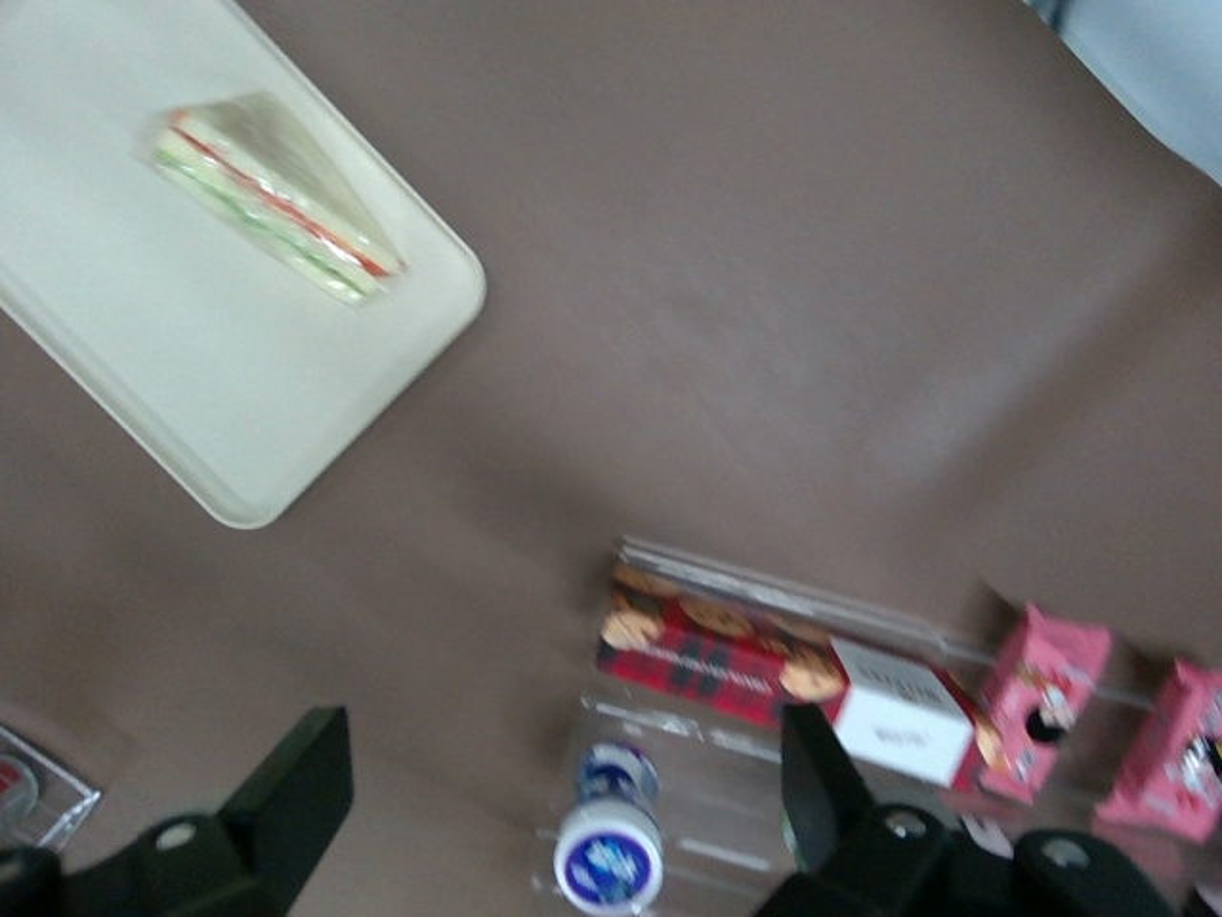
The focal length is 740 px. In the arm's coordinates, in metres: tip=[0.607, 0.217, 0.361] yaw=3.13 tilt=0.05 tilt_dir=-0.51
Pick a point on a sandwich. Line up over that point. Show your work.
Sandwich: at (277, 197)
Where the gripper would land: (632, 480)
Gap right in the image ≈ -0.218 m
Gap up in the image ≈ 0.191 m
Image right, in the arm's axes = (cos(yaw), sin(yaw)) = (cos(3.13), sin(3.13)) = (-1.000, 0.012)
Image up, in the arm's axes = (-sin(yaw), cos(yaw)) = (-0.012, -1.000)
Move = gap right × image right + gap up × image up = -0.218 × (-1.000, 0.012) + 0.191 × (-0.012, -1.000) = (0.216, -0.194) m
Goal = tip + move = (0.607, 0.217) + (0.216, -0.194) = (0.823, 0.023) m
Length of the move = √(0.216² + (-0.194)²) = 0.290 m
Lined up already (within 0.02 m)? 0.290 ≥ 0.02, so no
